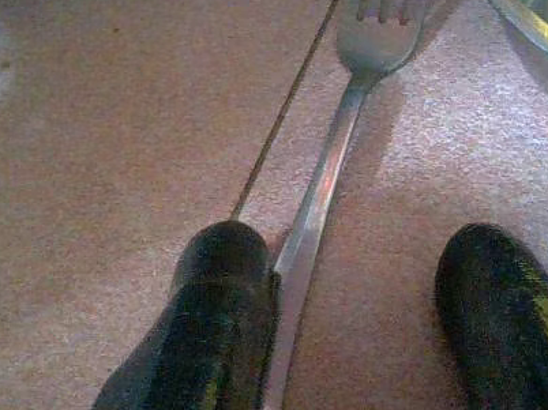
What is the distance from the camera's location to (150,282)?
0.112m

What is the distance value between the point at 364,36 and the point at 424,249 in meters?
0.071

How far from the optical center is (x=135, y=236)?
12.3 cm

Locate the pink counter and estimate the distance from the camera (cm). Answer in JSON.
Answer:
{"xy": [83, 170], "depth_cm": 14.0}

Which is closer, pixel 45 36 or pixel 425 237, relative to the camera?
pixel 425 237

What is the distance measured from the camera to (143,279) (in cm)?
11.3

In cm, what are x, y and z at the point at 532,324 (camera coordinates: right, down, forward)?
(3.3, 1.5, 6.6)

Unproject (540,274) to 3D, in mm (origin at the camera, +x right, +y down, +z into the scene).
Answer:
(39, 10, 77)

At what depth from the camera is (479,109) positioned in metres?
0.133

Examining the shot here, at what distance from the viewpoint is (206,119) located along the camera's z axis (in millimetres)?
147

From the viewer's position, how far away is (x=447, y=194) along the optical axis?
0.118 m

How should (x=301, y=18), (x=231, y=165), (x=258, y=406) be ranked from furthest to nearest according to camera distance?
1. (x=301, y=18)
2. (x=231, y=165)
3. (x=258, y=406)

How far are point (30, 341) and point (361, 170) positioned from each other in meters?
0.078

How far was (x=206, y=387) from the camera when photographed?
6.3cm

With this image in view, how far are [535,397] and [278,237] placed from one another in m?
0.063

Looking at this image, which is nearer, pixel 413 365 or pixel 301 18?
pixel 413 365

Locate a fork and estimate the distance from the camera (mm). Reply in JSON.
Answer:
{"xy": [340, 130], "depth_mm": 132}

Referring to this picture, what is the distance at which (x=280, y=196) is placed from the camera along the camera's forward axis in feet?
0.407

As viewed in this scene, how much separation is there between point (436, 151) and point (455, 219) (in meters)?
0.020
